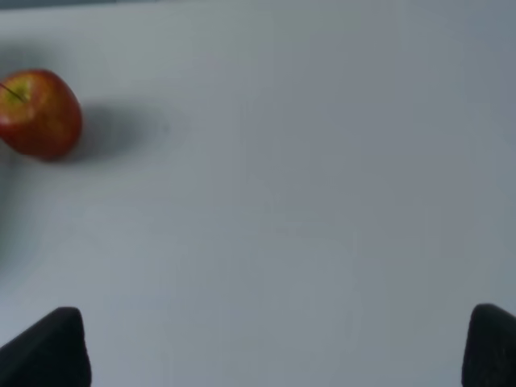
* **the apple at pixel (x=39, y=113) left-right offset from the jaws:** Left by 201 mm
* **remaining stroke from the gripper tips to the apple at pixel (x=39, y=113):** 346 mm
